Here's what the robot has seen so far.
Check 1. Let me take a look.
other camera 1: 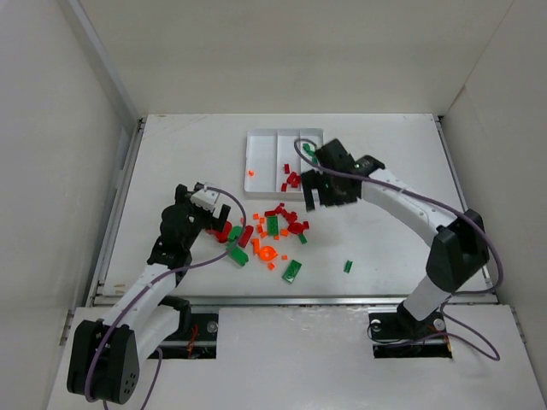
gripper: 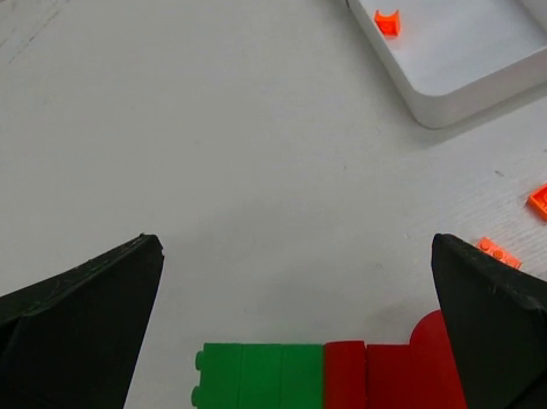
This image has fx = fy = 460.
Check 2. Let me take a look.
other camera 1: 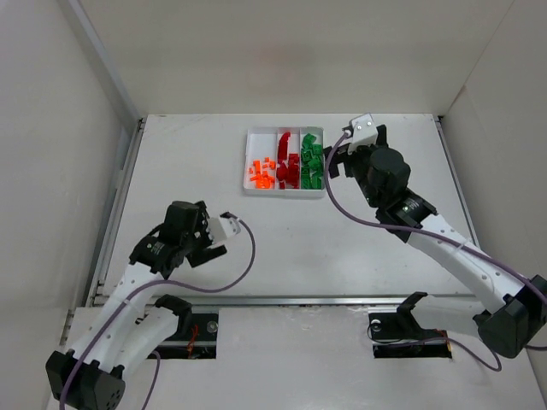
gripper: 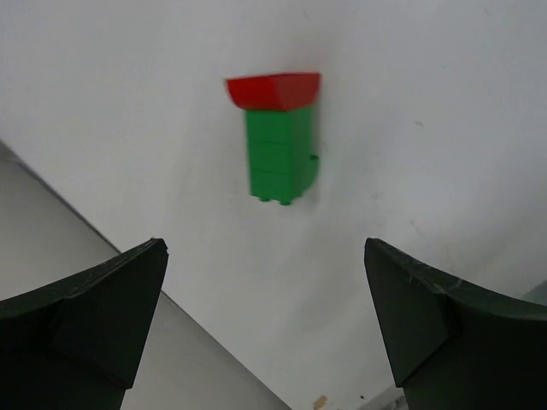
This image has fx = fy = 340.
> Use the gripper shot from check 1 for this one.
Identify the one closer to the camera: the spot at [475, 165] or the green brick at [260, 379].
the green brick at [260, 379]
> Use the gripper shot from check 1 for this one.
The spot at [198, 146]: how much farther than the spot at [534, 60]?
3.8 inches
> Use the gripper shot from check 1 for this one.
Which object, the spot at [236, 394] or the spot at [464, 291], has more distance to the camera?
the spot at [236, 394]
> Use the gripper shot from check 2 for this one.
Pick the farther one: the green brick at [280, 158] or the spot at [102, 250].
the spot at [102, 250]
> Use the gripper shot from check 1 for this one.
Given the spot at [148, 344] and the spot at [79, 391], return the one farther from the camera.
the spot at [148, 344]
